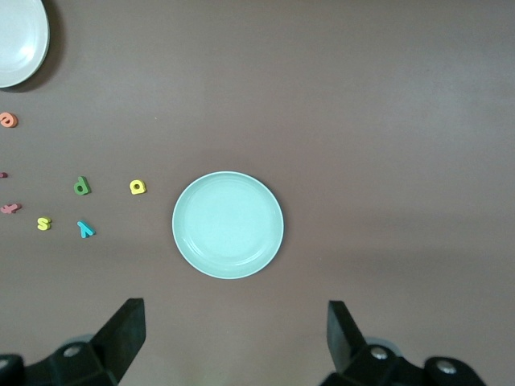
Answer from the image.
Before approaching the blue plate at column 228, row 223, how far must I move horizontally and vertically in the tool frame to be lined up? Left 4.3 centimetres, down 4.0 centimetres
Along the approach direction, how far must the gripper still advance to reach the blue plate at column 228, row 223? 40.7 centimetres
